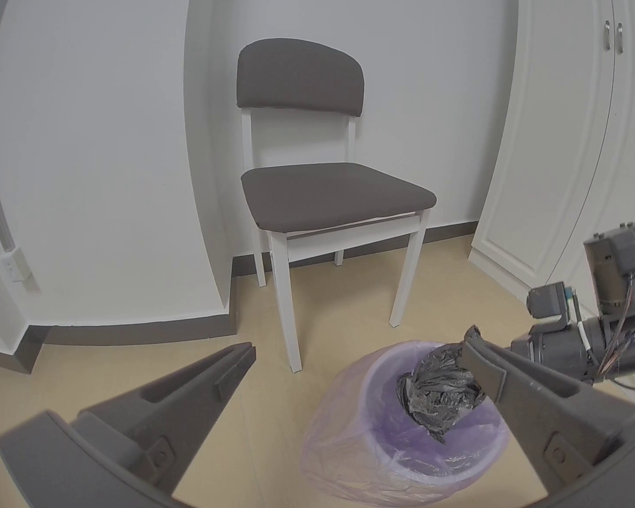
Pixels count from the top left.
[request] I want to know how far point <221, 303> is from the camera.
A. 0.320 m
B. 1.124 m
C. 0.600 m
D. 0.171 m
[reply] C.
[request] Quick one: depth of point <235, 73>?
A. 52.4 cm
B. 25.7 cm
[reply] A.
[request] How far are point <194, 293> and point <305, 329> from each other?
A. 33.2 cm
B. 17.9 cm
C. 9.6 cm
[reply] A.
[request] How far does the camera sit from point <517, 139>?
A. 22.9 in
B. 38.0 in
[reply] A.
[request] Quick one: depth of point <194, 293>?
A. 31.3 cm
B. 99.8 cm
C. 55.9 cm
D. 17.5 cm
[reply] C.
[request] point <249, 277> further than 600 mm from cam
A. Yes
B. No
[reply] A.
